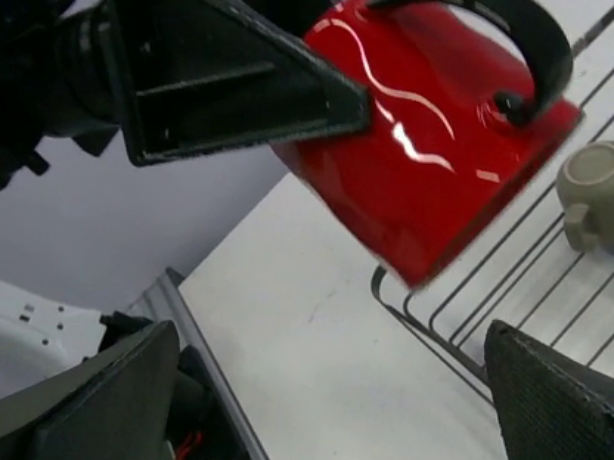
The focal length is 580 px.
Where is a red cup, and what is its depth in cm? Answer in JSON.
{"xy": [471, 118], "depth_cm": 17.4}
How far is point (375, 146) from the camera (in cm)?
18.6
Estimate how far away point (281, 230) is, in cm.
75.4
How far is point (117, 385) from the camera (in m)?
0.107
